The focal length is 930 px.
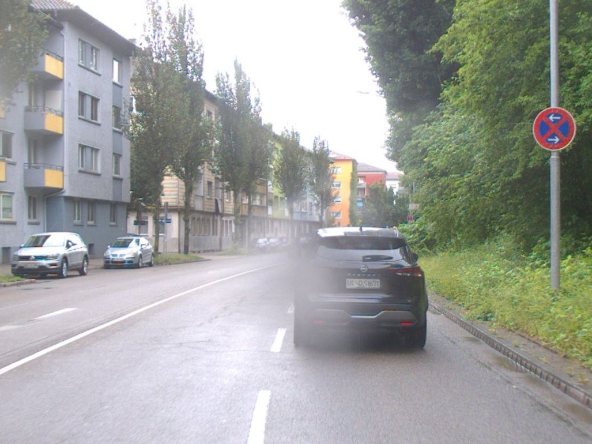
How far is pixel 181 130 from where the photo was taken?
50721mm

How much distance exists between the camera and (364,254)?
38.3ft

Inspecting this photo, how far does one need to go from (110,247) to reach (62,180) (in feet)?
16.2

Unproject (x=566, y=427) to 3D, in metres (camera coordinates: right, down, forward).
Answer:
(2.25, 1.62, 7.69)

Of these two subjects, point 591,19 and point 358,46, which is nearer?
point 591,19

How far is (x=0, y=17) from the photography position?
29043mm

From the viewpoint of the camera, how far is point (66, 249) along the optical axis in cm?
3354

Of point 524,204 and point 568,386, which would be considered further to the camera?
point 524,204

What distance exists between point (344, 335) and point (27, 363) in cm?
382

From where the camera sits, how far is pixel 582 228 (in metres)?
21.3

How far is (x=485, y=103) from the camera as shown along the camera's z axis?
798 inches

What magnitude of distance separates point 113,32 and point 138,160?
7128 millimetres

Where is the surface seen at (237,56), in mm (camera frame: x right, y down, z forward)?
(-4689, -12660, 75072)

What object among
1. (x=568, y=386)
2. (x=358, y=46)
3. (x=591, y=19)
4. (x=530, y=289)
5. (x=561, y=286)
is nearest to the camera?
(x=568, y=386)

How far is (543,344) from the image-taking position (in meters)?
12.0

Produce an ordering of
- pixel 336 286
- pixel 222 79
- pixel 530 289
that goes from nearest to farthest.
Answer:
pixel 336 286 → pixel 530 289 → pixel 222 79

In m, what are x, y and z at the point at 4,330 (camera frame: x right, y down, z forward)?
(-4.62, 1.63, 14.77)

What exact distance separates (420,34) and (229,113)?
109 ft

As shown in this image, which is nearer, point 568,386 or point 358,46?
point 568,386

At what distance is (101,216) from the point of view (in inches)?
2118

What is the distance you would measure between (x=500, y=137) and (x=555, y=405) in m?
10.9

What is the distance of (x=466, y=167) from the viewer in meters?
23.7

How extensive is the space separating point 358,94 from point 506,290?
39036mm
